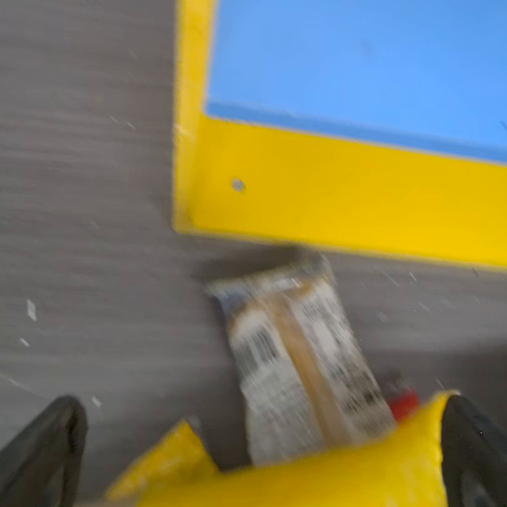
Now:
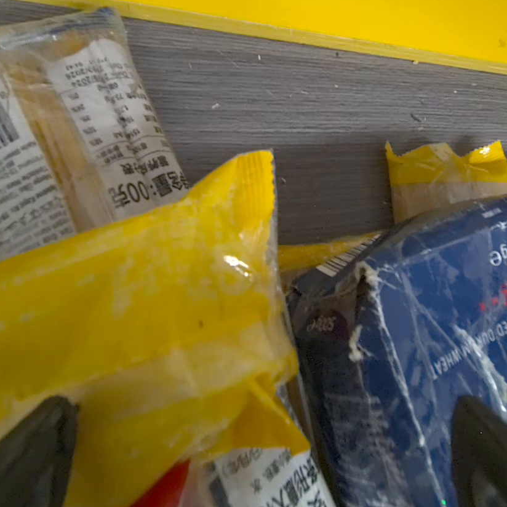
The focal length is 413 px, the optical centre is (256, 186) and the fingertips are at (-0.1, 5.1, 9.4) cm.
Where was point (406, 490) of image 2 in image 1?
out of view
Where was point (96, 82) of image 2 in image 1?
[323, 318]
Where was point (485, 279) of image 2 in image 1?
out of view
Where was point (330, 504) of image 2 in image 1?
out of view
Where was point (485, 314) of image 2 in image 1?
out of view
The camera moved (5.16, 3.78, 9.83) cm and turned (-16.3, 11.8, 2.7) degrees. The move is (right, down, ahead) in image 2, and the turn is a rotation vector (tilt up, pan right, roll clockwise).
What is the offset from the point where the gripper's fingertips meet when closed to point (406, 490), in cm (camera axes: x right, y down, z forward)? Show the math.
Match in image 1: out of view, so can't triangulate
Depth by eye ≈ 12.4 cm
Right of the camera ≈ 4.5 cm
Down from the camera ≈ 8.6 cm
From the fingertips = (right, down, depth) - fingertips = (4.5, 8.6, 12.4) - (-0.1, 5.1, 9.4) = (4.6, 3.5, 3.0) cm
Would closing now pinch that exact spot? no
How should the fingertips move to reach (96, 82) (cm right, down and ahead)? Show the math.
Match in image 1: (323, 318)
Lens distortion: small
Without the rotation = (323, 318) rotated by (16.3, -11.8, -2.7) degrees = (239, 194)
Parallax in x = 239 - 96 = 143 px
Pixels from centre = 239 - 256 = -17 px
Depth = (focal length × move right - pixels from centre × move ahead) / parallax = (413 × 5.16 - (-17) × 9.83) / 143 = (2131.08 - (-167.11)) / 143 = 2298.19 / 143 = 16.1 cm
Right of the camera ≈ -6.3 cm
Down from the camera ≈ -3.8 cm
From the fingertips = (right, down, depth) - fingertips = (-6.3, -3.8, 16.1) - (-0.1, 5.1, 9.4) = (-6.2, -8.9, 6.7) cm
Would closing now pinch that exact spot? no
